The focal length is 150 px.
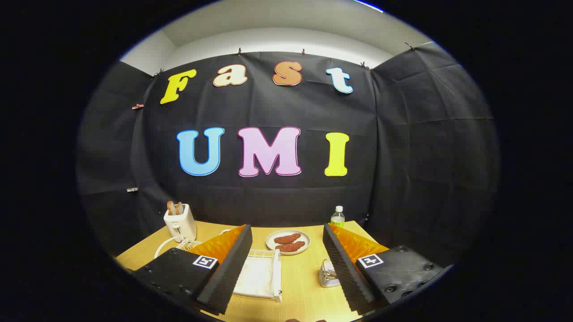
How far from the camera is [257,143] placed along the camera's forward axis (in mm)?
777

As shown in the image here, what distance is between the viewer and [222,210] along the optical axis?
77.2 centimetres

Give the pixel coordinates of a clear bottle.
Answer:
(337, 217)

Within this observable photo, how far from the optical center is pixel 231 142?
2.468ft

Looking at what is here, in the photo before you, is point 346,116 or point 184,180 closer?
point 184,180

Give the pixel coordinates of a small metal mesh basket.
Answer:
[327,273]

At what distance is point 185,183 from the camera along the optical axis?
718mm

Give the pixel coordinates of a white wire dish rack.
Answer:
[276,273]

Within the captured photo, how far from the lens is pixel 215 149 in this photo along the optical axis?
738 mm

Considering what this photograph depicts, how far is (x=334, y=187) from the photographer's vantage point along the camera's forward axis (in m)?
0.882

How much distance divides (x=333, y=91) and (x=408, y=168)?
766 millimetres

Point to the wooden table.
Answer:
(301,286)

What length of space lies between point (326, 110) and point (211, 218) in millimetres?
1046

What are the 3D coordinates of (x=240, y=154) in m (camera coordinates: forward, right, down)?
(0.767, -0.274, -0.080)

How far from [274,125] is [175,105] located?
0.710m

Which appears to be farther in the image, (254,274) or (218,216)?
(218,216)

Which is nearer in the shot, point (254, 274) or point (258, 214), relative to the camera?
point (254, 274)

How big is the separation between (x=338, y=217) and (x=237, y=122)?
0.747m

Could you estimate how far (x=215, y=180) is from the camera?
0.752m

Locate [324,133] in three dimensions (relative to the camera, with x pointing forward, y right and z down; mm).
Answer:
(843, 202, -233)

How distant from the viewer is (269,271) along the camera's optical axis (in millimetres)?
383
